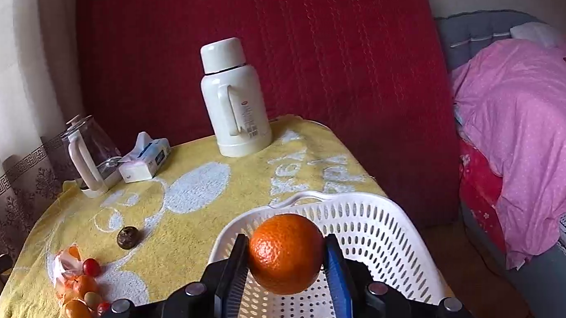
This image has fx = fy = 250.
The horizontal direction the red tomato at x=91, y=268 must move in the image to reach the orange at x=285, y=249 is right.
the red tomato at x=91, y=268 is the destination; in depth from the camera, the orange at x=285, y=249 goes farther
